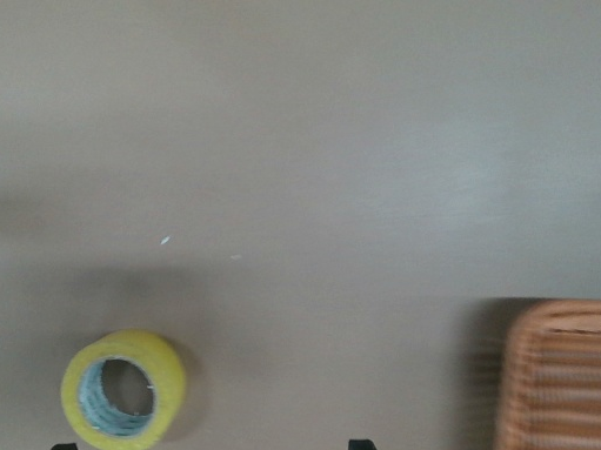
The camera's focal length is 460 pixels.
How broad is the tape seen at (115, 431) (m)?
Approximately 0.107 m.
